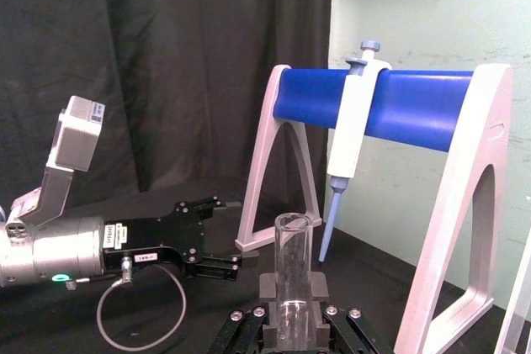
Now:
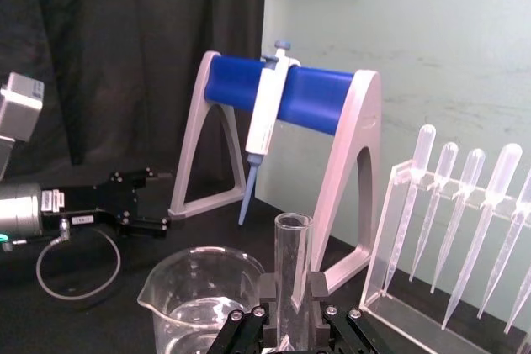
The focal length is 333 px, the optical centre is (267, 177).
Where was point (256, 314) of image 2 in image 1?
on the gripper
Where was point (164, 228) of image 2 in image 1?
[235, 267]
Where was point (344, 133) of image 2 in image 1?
[463, 146]
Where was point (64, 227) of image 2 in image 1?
[126, 266]
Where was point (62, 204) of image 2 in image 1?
[125, 240]
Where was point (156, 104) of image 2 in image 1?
[221, 127]
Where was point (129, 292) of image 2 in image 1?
[195, 339]
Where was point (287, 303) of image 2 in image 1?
moved
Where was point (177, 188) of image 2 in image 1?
[244, 217]
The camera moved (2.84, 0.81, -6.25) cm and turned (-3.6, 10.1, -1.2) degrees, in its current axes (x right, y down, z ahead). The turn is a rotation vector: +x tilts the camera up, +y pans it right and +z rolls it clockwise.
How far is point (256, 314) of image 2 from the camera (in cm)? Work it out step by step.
Match in image 1: it moves with the camera, so can't triangulate
Estimated depth ≈ 13.9 cm
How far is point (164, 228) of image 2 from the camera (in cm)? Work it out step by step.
Match in image 1: (235, 267)
Lens distortion: small
Corrected for the turn = (235, 267) rotated by (3.6, -10.1, 1.2) degrees = (173, 246)
Shift in y = 246 - 228 = 18 px
Pixels from centre = 246 - 177 = 69 px
Depth = (focal length · move down - pixels from centre · move ahead) / shift = (333 · 0.81 - 69 · (-6.25)) / 18 = (269.73 - (-431.25)) / 18 = 700.98 / 18 = 38.9 cm
